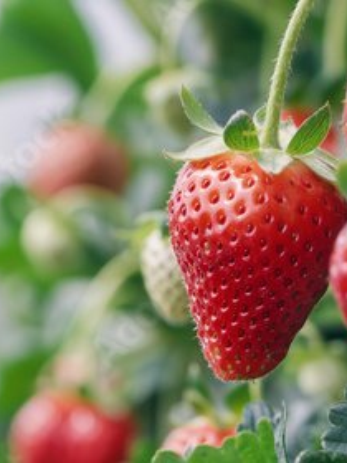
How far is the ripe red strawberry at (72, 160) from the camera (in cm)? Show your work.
Endpoints: (29, 168), (130, 168)
True size ≈ 4.6 cm
Size in the image = 130 - 29 = 101 px
Focal length ≈ 1350 px
Distance = focal length · true size / size in the image = 1350 · 4.6 / 101 = 61.5 cm
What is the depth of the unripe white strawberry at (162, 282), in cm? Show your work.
Endpoints: (153, 229), (176, 324)
True size ≈ 2.3 cm
Size in the image = √((176 - 153)² + (324 - 229)²) = 98 px
Distance = focal length · true size / size in the image = 1350 · 2.3 / 98 = 31.7 cm
